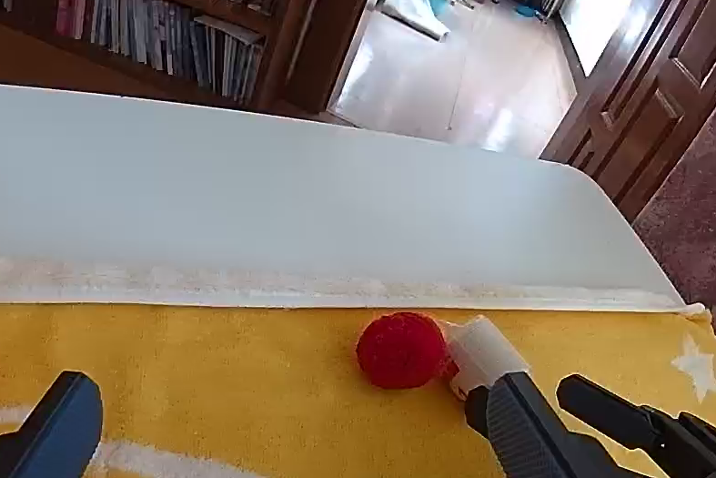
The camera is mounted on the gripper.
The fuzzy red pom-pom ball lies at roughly 253 millimeters from the camera.
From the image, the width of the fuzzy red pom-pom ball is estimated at 43 millimeters.
